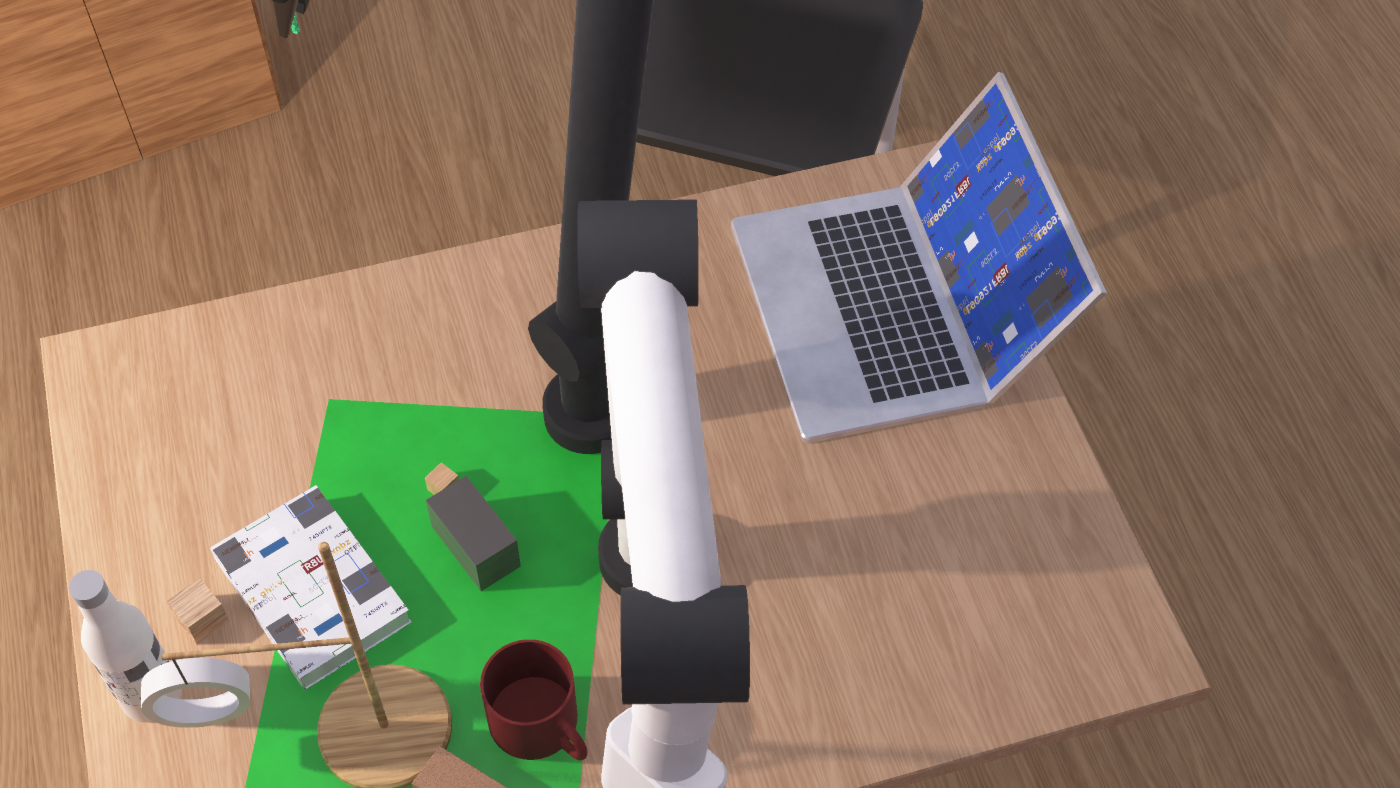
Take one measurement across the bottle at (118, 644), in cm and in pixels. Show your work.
Physical span ≈ 5.8 cm
Endpoints: (92, 661), (149, 625)
Span in the image = √((149 - 92)² + (661 - 625)²) = 67 px
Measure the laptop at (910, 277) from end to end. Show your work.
Physical span ≈ 35.6 cm
Endpoints: (770, 344), (1065, 205)
Span in the image = √((1065 - 770)² + (344 - 205)²) = 326 px
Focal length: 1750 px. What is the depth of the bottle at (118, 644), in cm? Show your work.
Depth = focal length · physical span / span in the image = 1750 · 5.8 / 67 = 151.5 cm
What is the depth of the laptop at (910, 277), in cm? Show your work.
Depth = focal length · physical span / span in the image = 1750 · 35.6 / 326 = 191.1 cm
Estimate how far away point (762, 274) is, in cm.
201.3
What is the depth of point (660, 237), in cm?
119.7
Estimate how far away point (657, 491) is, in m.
1.156
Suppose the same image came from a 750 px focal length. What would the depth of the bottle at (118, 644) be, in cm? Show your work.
Depth = focal length · physical span / span in the image = 750 · 5.8 / 67 = 64.9 cm
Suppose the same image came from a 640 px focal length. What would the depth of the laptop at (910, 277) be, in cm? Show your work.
Depth = focal length · physical span / span in the image = 640 · 35.6 / 326 = 69.9 cm
